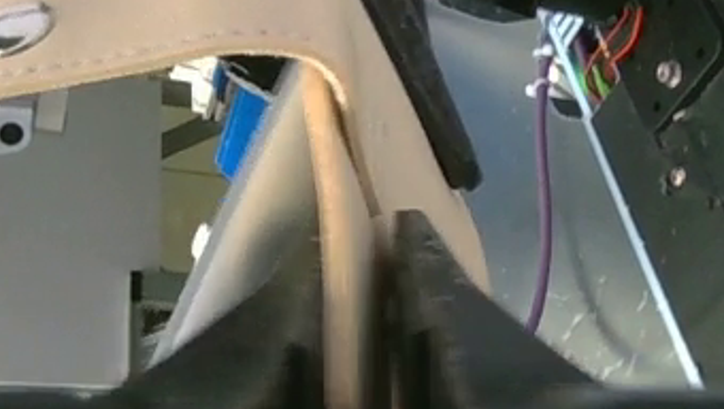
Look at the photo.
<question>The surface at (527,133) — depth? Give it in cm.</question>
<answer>The camera is 62.3 centimeters from the surface at (527,133).</answer>
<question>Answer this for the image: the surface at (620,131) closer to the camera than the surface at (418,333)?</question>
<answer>no</answer>
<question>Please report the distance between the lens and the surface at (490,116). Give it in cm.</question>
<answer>It's about 67.3 centimeters away.</answer>
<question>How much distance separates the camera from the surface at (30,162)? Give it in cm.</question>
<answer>That's 249.5 centimeters.</answer>
